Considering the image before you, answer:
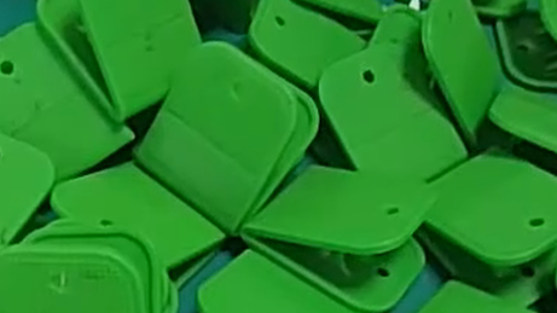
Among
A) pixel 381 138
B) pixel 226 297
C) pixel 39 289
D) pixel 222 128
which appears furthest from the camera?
pixel 381 138

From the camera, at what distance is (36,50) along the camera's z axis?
0.327 m

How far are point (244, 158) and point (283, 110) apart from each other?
0.071ft

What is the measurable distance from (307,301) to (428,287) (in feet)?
0.165

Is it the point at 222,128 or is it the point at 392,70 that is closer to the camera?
the point at 222,128

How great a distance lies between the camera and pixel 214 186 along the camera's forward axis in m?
0.328

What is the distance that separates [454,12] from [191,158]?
11.9 cm

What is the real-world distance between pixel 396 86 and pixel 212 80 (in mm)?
78

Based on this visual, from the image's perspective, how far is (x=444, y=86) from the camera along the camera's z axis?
0.362m

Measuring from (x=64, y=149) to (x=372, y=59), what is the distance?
12.2 cm

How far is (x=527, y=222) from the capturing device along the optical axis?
32.8 centimetres

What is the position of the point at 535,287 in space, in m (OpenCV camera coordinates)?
(0.089, 0.046, 0.342)

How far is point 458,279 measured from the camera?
34.1 cm

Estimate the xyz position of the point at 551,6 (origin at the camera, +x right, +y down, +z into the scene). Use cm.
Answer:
(10.9, -6.0, 40.0)

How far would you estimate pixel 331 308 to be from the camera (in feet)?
1.016

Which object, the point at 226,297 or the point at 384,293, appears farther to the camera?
the point at 384,293

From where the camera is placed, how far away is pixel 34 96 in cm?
32.6

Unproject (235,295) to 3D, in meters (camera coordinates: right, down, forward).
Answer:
(-0.013, 0.043, 0.294)

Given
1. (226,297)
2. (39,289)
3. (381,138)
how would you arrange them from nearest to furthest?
(39,289)
(226,297)
(381,138)

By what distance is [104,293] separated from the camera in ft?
0.852

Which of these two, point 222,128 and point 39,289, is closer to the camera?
point 39,289

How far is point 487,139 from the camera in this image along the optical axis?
1.233 ft

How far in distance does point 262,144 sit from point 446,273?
0.081 meters
